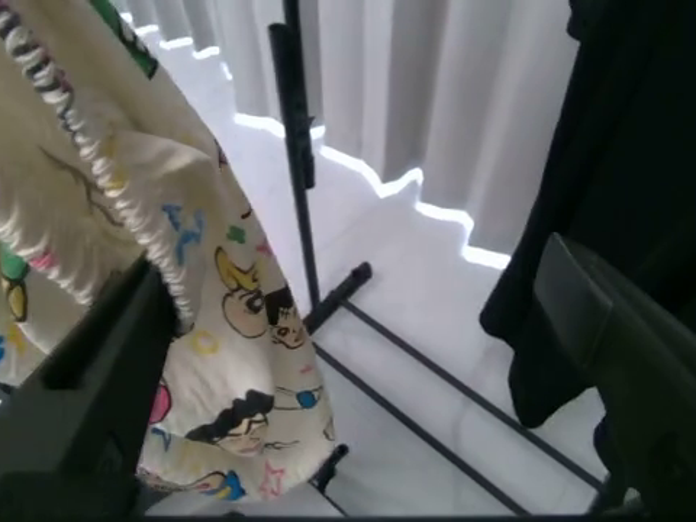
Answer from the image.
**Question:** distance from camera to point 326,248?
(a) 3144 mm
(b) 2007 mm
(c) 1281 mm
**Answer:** (c)

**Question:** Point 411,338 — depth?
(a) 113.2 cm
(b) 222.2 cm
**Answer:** (a)

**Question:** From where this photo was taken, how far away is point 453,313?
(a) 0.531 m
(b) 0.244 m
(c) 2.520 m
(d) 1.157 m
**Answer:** (d)

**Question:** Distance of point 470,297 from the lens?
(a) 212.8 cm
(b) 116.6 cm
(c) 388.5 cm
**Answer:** (b)

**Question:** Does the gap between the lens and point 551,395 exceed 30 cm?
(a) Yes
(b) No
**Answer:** (a)

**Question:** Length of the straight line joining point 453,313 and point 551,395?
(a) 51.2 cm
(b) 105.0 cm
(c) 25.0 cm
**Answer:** (a)

